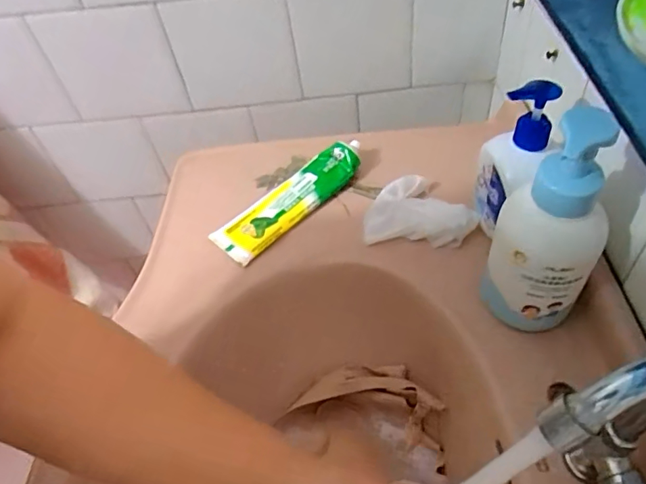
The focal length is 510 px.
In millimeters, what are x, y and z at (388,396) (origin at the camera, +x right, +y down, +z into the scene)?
(66, 154, 500)

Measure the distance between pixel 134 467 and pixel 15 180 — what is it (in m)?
0.603

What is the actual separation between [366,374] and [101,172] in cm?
51.1

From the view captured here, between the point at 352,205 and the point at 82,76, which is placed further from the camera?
the point at 82,76

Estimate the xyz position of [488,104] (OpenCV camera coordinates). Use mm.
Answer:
(237, -198, 709)

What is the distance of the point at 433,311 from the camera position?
48.4 cm

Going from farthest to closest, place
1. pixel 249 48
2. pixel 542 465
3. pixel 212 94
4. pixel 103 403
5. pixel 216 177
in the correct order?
pixel 212 94
pixel 249 48
pixel 216 177
pixel 542 465
pixel 103 403

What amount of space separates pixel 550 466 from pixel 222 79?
61.6cm

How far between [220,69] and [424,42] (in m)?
0.281

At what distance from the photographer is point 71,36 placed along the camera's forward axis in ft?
2.024

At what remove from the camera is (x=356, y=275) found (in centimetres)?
50.6

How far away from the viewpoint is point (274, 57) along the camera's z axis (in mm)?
670

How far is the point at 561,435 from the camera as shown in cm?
21.2

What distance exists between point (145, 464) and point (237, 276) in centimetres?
21.6

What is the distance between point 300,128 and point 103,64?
25.5cm

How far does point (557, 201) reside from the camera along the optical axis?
1.127ft

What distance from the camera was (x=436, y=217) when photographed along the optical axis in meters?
0.508

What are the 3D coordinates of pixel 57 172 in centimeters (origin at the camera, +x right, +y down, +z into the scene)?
(-38.3, -10.2, 76.7)

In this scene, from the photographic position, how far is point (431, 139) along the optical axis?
62.2cm

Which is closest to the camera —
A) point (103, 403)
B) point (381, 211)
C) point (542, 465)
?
point (103, 403)

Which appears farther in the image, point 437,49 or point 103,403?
point 437,49

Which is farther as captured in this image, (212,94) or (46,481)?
(212,94)

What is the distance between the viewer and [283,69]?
68.1cm
